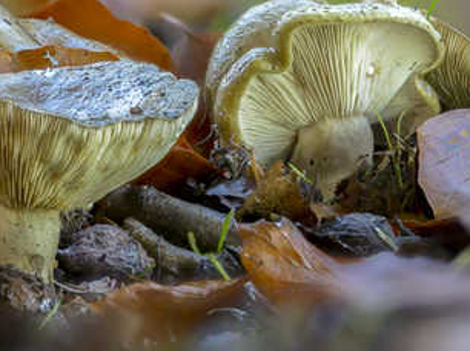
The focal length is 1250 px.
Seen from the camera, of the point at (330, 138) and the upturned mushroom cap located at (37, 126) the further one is the point at (330, 138).
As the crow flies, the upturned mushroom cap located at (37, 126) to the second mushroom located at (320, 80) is 0.116 m.
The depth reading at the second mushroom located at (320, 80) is 0.355 m.
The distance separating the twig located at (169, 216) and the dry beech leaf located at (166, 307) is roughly 0.065 m.
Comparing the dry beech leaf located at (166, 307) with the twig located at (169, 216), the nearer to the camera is the dry beech leaf.
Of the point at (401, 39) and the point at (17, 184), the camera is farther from the point at (401, 39).
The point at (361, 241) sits 0.296 m from the camera.
